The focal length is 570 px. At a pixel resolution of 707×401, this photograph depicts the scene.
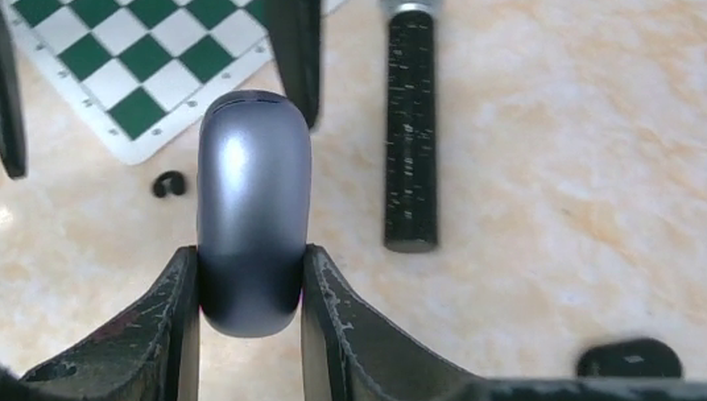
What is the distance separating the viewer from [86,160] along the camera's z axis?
42.6 cm

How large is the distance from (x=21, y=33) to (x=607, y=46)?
502 mm

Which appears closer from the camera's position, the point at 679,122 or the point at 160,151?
the point at 160,151

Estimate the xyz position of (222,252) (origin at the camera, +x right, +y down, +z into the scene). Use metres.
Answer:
(-0.030, 0.012, 0.127)

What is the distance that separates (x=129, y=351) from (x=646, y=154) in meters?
0.478

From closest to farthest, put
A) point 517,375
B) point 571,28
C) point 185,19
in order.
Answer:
point 517,375 < point 185,19 < point 571,28

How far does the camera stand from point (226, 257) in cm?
12.7

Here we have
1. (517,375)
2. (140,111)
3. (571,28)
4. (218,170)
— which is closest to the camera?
(218,170)

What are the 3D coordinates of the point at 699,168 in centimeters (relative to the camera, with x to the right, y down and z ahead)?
(26.3, -2.6, 47.7)

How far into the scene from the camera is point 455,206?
44.5 centimetres

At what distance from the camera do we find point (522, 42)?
501 mm

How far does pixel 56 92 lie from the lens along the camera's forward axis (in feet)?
1.452

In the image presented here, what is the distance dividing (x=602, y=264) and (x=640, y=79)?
166mm

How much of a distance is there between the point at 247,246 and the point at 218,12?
406 millimetres

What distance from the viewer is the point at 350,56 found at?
0.481 metres

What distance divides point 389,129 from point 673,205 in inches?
8.73

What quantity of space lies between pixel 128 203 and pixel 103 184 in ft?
0.088

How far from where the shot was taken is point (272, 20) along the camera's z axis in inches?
7.68

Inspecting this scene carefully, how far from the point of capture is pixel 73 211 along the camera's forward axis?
412 mm

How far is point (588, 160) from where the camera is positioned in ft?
1.541

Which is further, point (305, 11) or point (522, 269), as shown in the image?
point (522, 269)

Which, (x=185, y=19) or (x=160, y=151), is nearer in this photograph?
(x=160, y=151)

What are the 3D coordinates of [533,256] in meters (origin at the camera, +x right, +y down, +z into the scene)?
(0.128, 0.040, 0.439)
